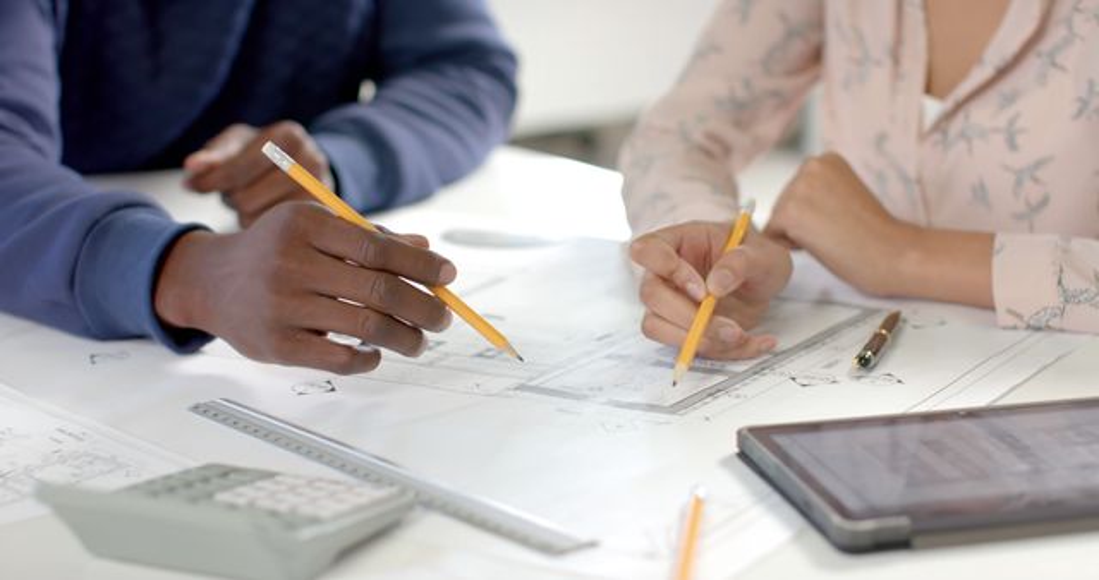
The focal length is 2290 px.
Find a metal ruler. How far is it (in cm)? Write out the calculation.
Pixel: (390, 474)
Edge pixels: (194, 405), (589, 546)
Apparent span = sqrt((589 - 194)**2 + (546 - 405)**2) = 419 px
Physical span ~ 19.3 cm
Depth = focal length * physical span / apparent span = 2290 * 19.3 / 419 = 105.5 cm
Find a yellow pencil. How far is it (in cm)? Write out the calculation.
Pixel: (366, 223)
Edge pixels: (263, 145), (521, 357)
Apparent span = sqrt((521 - 263)**2 + (357 - 145)**2) = 334 px
Physical span ~ 17.8 cm
Depth = focal length * physical span / apparent span = 2290 * 17.8 / 334 = 122.0 cm
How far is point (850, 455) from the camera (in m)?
1.04
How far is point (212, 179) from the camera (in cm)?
151.6
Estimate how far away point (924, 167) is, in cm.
148.2
